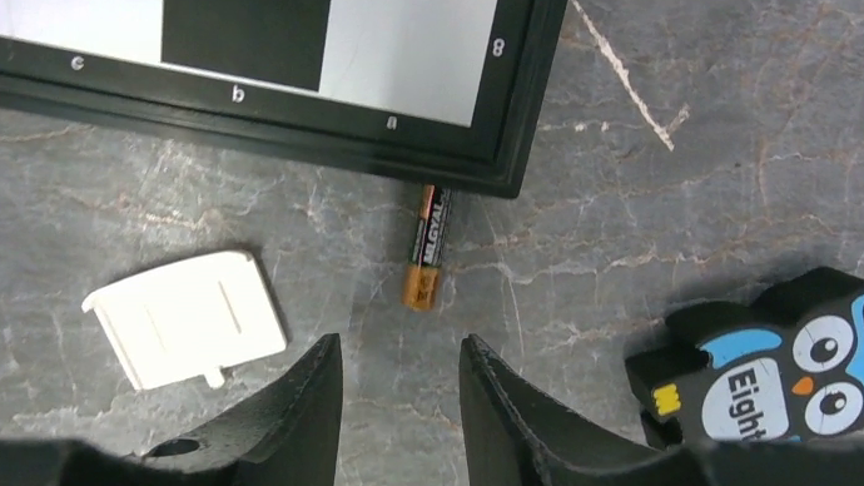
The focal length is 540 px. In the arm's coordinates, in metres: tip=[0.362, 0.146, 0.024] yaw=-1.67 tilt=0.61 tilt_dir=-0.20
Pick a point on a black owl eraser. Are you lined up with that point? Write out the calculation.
Black owl eraser: at (766, 363)
Where the gripper would land if lowered straight down: (398, 324)
Offset right in the picture ≈ 0.105 m
Offset up in the picture ≈ -0.008 m
Picture right, in the arm's axes = (cos(yaw), sin(yaw)) = (cos(-1.67), sin(-1.67)) = (-0.099, -0.995)
Picture up, in the arm's axes = (-sin(yaw), cos(yaw)) = (0.995, -0.099)
Move = offset right · picture right + offset up · picture up = 0.105 · (-0.099, -0.995) + (-0.008) · (0.995, -0.099) = (-0.018, -0.104) m
Target = tip + move = (0.362, 0.146) + (-0.018, -0.104) = (0.344, 0.042) m
Length of the move = √((-0.018)² + (-0.104)²) = 0.106 m
Lined up (within 0.02 m)? 0.106 ≥ 0.02, so no
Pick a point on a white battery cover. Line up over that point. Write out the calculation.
White battery cover: at (185, 317)
Where the gripper would land if lowered straight down: (398, 324)
Offset right in the picture ≈ -0.063 m
Offset up in the picture ≈ 0.005 m
Picture right, in the arm's axes = (cos(yaw), sin(yaw)) = (cos(-1.67), sin(-1.67)) = (-0.099, -0.995)
Picture up, in the arm's axes = (-sin(yaw), cos(yaw)) = (0.995, -0.099)
Move = offset right · picture right + offset up · picture up = -0.063 · (-0.099, -0.995) + 0.005 · (0.995, -0.099) = (0.011, 0.062) m
Target = tip + move = (0.362, 0.146) + (0.011, 0.062) = (0.373, 0.208) m
Length of the move = √(0.011² + 0.062²) = 0.063 m
Lined up before the move (within 0.02 m)? 0.063 ≥ 0.02, so no
